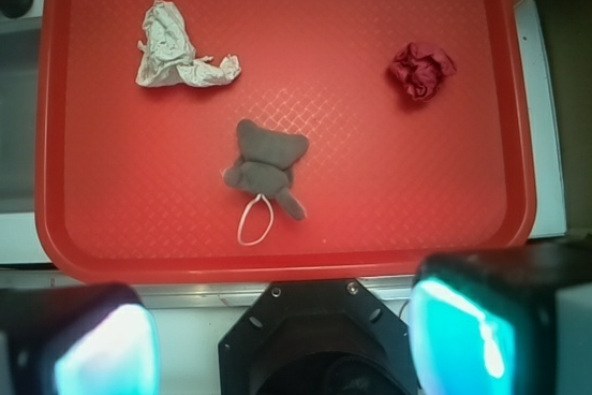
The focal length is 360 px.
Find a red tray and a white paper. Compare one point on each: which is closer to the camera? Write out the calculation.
Red tray: pixel (284, 251), depth ≈ 28.7 cm
White paper: pixel (178, 52), depth ≈ 25.4 cm
Depths: 25.4 < 28.7
Answer: white paper
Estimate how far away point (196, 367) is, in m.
0.286
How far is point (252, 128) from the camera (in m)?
0.273
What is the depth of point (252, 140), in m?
0.267
